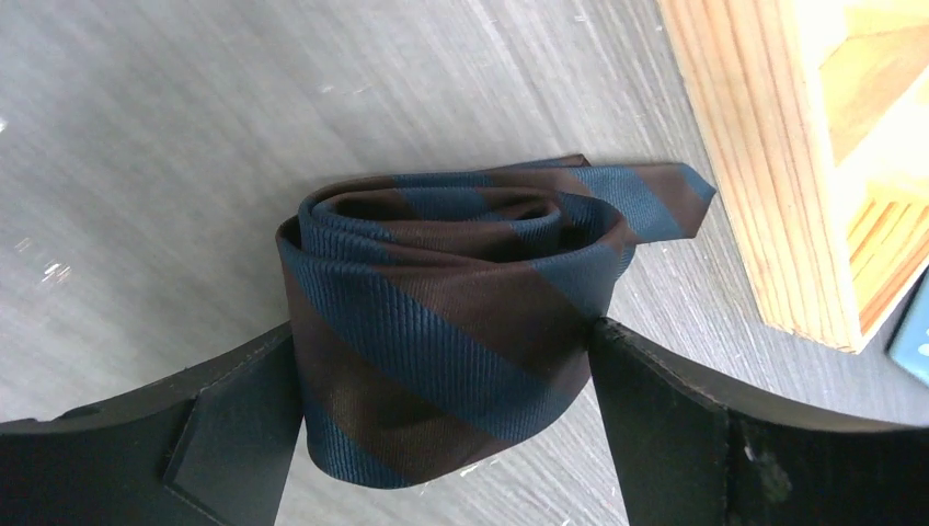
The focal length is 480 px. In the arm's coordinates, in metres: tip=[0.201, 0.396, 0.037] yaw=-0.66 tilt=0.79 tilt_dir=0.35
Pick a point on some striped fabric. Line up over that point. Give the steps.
Striped fabric: at (452, 269)
Spot straight below the gripper: (449, 326)
Gap right in the picture ≈ -0.018 m
Gap up in the picture ≈ 0.028 m
Picture right, in the arm's axes = (cos(yaw), sin(yaw)) = (cos(-0.66), sin(-0.66)) = (0.790, -0.613)
Picture up, in the arm's axes = (-sin(yaw), cos(yaw)) = (0.613, 0.790)
Move = gap right × picture right + gap up × picture up = -0.018 × (0.790, -0.613) + 0.028 × (0.613, 0.790) = (0.003, 0.033) m
New position = tip + move = (0.201, 0.396) + (0.003, 0.033) = (0.204, 0.429) m
Length of the move = √(0.003² + 0.033²) = 0.033 m
Lined up before the move (within 0.02 m)? 0.033 ≥ 0.02, so no
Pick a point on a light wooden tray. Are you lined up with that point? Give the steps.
Light wooden tray: at (804, 70)
Spot straight below the gripper: (449, 326)
Gap right in the picture ≈ 0.123 m
Gap up in the picture ≈ 0.081 m
Picture right, in the arm's axes = (cos(yaw), sin(yaw)) = (cos(-0.66), sin(-0.66)) = (0.790, -0.613)
Picture up, in the arm's axes = (-sin(yaw), cos(yaw)) = (0.613, 0.790)
Move = gap right × picture right + gap up × picture up = 0.123 × (0.790, -0.613) + 0.081 × (0.613, 0.790) = (0.147, -0.011) m
New position = tip + move = (0.201, 0.396) + (0.147, -0.011) = (0.348, 0.385) m
Length of the move = √(0.147² + (-0.011)²) = 0.147 m
Lined up (within 0.02 m)? 0.147 ≥ 0.02, so no
